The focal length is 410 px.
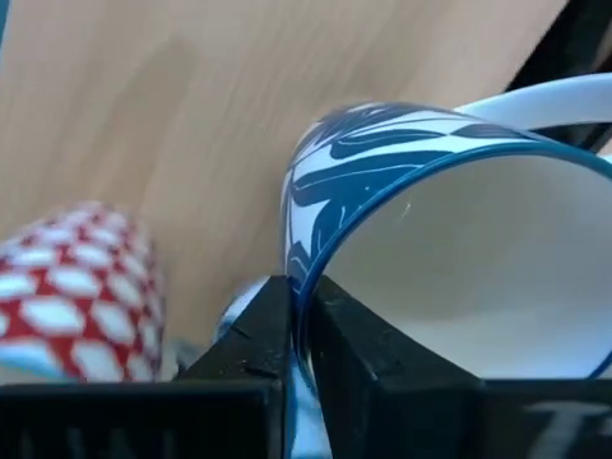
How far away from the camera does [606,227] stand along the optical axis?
11.7 centimetres

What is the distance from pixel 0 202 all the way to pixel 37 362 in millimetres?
131

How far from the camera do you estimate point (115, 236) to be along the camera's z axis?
0.544 feet

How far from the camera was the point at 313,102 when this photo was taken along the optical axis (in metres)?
0.185

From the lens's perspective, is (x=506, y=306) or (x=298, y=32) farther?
(x=298, y=32)

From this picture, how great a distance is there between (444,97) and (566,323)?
0.360 ft

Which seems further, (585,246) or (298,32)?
(298,32)

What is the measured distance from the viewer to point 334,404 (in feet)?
0.261

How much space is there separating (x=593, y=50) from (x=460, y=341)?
15.0 cm

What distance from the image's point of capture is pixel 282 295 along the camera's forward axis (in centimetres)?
9.2

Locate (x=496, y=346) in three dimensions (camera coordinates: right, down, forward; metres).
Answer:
(0.060, 0.037, 0.136)

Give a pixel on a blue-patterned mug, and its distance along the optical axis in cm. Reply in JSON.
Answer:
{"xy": [474, 230], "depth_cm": 13.8}

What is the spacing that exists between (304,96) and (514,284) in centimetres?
11.1

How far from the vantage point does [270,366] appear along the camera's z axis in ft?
0.204

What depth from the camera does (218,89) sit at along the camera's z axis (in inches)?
6.96

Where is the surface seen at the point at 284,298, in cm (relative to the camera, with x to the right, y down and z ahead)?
(-0.5, 1.5, 9.0)

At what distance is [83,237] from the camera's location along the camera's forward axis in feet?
0.498

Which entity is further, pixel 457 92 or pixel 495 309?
pixel 457 92

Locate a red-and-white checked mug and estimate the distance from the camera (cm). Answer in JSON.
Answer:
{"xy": [54, 293], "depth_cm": 11.4}
